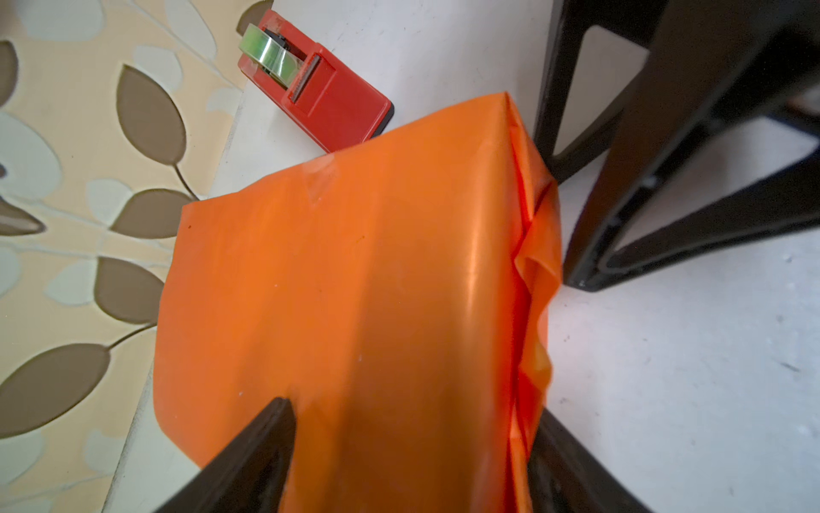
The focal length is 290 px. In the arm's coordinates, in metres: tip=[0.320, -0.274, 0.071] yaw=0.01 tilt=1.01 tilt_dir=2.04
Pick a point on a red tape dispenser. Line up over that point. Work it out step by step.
Red tape dispenser: at (328, 101)
Spot straight below the gripper: (406, 422)
Gap right in the picture ~ -0.063 m
Gap up in the picture ~ 0.178 m
Picture right, in the arm's axes = (cos(yaw), sin(yaw)) = (cos(0.01), sin(0.01)) = (1.000, 0.010)
Picture up, in the arm's axes = (-sin(yaw), cos(yaw)) = (-0.010, 1.000)
Move = gap right * picture right + gap up * picture up = -0.063 * (1.000, 0.010) + 0.178 * (-0.010, 1.000) = (-0.065, 0.177) m
Goal = tip + move = (0.320, -0.274) + (-0.065, 0.177) = (0.255, -0.097) m
Distance to move = sqrt((-0.065)**2 + 0.177**2) = 0.189 m
Already lined up (within 0.02 m)? 0.189 >= 0.02, so no
